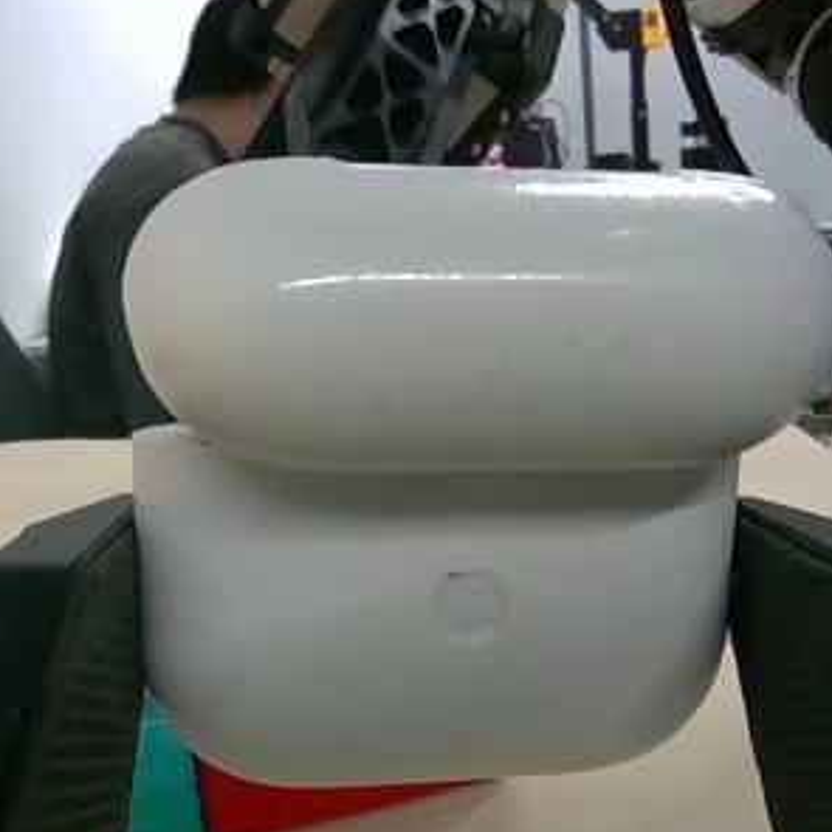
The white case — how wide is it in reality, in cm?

Close to 5.0 cm.

